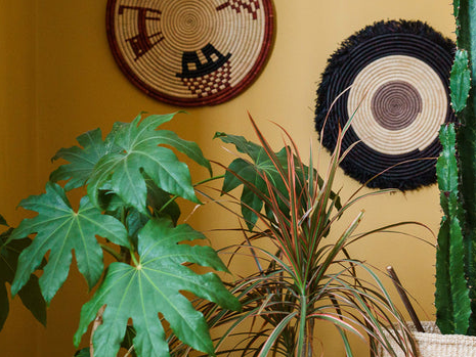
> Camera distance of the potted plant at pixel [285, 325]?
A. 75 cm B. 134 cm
B.
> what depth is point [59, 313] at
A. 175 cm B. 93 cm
A.
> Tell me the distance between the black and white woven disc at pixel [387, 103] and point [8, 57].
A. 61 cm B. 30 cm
A.
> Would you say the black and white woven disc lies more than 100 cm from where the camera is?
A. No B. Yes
B.
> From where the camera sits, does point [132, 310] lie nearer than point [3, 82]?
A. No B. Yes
B.
